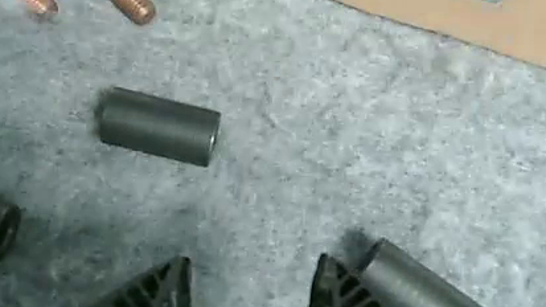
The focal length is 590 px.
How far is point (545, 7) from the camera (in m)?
0.205
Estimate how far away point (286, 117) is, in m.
0.201
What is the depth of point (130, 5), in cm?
20.8
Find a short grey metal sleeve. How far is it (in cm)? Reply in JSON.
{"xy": [142, 122], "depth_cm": 17.7}
